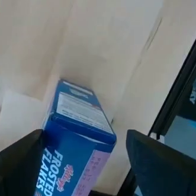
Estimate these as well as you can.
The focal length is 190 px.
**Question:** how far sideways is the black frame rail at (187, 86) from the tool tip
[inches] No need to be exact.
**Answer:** Roughly 5 inches to the right.

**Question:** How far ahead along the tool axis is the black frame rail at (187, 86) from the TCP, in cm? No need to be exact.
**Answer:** I'd say 12 centimetres.

